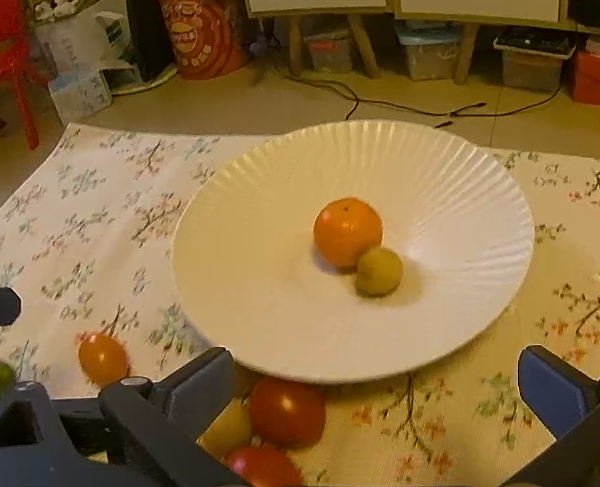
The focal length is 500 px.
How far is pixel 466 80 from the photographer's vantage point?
1.111 m

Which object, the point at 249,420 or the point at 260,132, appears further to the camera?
the point at 260,132

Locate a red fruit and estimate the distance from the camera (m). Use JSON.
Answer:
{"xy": [286, 411], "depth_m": 0.215}

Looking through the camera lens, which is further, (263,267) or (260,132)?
(260,132)

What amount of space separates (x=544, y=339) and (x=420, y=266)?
0.277ft

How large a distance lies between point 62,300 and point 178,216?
112 mm

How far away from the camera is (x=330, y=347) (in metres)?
0.236

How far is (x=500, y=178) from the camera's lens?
28.4 cm

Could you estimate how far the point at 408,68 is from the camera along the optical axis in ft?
3.749

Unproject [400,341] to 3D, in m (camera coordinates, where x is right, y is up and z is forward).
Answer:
(0.047, -0.046, 0.228)

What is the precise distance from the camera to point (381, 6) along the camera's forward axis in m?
1.026

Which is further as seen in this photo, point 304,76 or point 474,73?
point 304,76

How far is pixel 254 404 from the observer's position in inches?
8.76

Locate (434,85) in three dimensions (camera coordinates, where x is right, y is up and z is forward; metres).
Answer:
(0.317, 0.384, 1.123)

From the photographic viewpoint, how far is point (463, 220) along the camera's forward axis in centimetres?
28.7

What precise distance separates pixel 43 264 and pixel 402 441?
315 mm

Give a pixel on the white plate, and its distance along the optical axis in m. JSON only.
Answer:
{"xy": [246, 310], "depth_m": 0.264}

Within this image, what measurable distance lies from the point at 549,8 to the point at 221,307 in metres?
0.976

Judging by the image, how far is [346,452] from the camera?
8.63 inches
